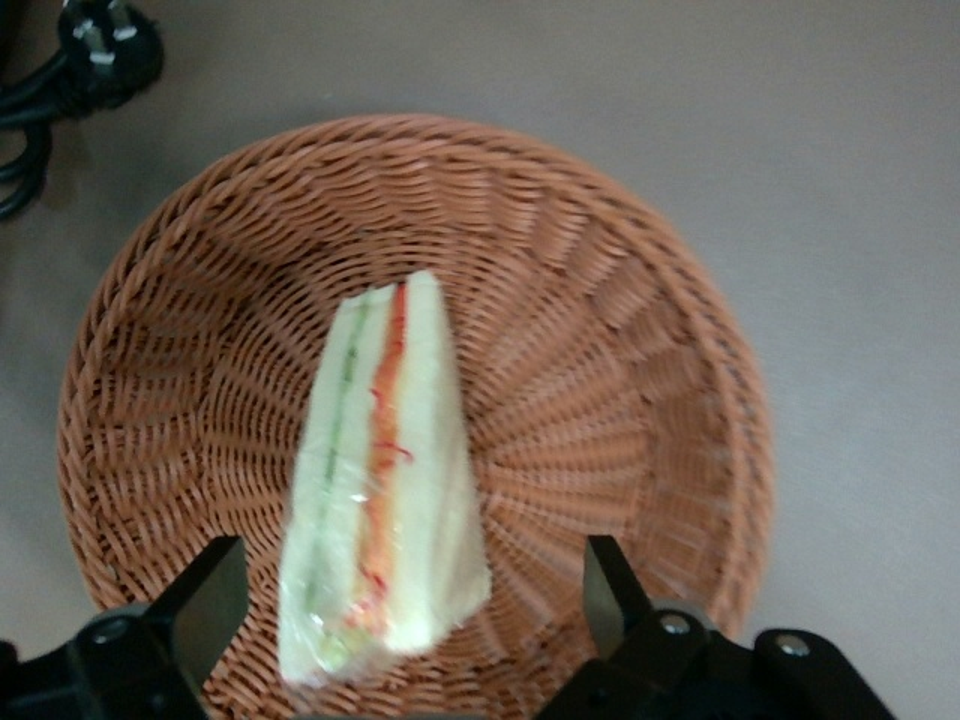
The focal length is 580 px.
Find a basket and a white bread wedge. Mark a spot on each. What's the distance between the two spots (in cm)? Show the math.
Basket: at (615, 408), depth ~ 26.2 cm
White bread wedge: at (384, 570), depth ~ 17.5 cm
Difference in the image plane ~ 9.9 cm
Depth difference = 26.2 - 17.5 = 8.7 cm
Distance = sqrt(difference in the image plane**2 + depth difference**2) = sqrt(9.9**2 + 8.7**2) = 13.2 cm
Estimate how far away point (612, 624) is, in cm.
12.1
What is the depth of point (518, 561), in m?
0.279
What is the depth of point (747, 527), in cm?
22.8
